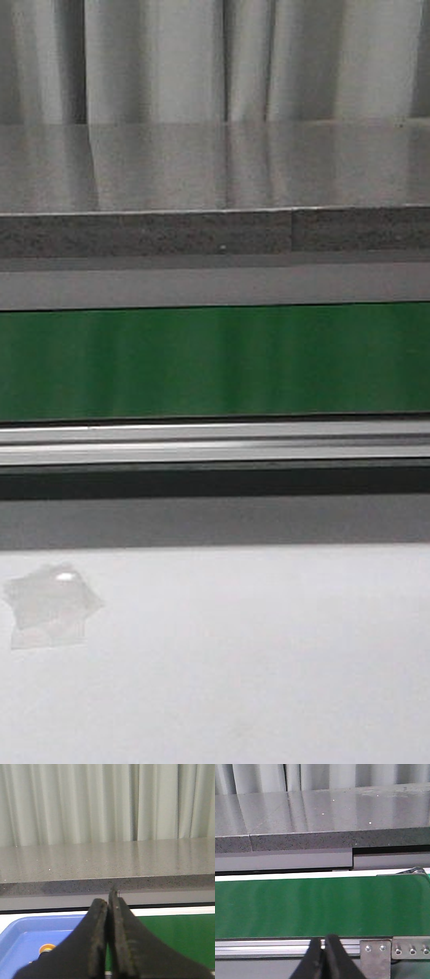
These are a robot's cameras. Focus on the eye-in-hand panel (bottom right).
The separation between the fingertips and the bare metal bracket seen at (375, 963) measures 8.1 in.
